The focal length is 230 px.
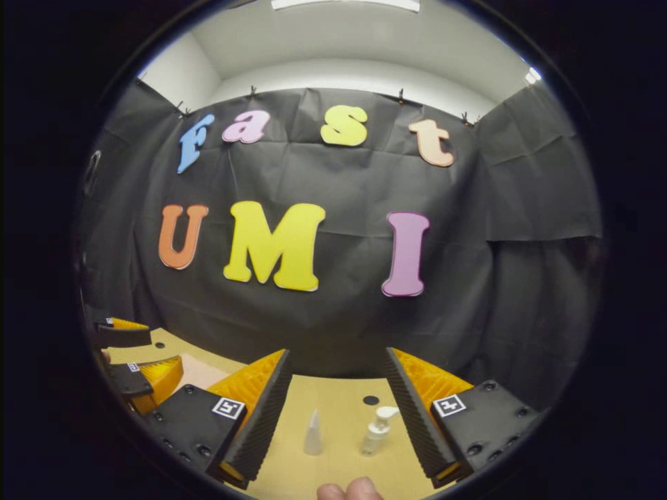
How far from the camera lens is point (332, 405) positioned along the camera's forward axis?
0.57 m

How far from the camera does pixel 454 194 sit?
83.6 centimetres

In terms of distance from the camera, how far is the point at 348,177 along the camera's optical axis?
85.3 cm

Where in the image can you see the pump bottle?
[376, 431]

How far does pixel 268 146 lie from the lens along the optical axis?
87.3 centimetres

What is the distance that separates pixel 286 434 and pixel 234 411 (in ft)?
1.89

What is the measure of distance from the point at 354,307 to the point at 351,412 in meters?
0.42

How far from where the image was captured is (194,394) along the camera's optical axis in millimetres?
66

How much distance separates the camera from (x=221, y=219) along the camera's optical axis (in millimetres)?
871

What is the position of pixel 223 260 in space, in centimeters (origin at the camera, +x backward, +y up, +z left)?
(-84.8, -3.7, 44.3)

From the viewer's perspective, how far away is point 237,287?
32.38 inches

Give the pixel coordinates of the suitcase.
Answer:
(197, 371)

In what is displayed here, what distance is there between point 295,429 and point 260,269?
63.7 centimetres

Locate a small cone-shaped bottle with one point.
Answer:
(313,432)

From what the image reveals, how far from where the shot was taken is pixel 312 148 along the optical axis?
87.3cm

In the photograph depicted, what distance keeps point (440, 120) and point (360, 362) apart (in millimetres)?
1355

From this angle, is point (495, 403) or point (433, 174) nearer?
point (495, 403)

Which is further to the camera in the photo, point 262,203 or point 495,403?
point 262,203

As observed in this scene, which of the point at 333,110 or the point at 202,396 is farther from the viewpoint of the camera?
the point at 333,110

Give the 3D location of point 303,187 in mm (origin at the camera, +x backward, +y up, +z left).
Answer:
(-849, 275, 111)
